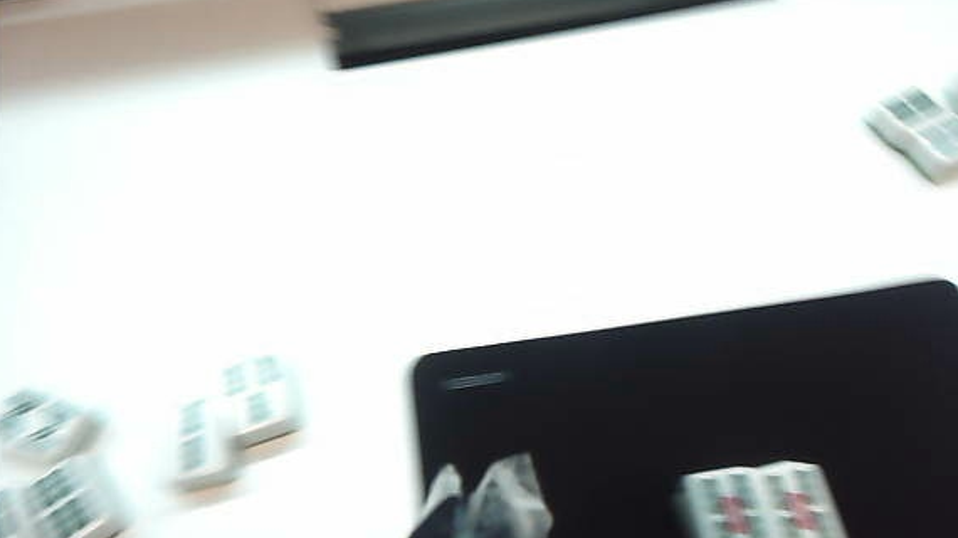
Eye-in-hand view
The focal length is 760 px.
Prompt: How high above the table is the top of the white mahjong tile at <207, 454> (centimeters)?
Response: 2.3

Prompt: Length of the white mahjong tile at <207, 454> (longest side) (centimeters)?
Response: 4.5

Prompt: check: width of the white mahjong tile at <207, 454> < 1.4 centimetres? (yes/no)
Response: no

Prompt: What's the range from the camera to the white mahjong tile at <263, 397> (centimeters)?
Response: 42.8

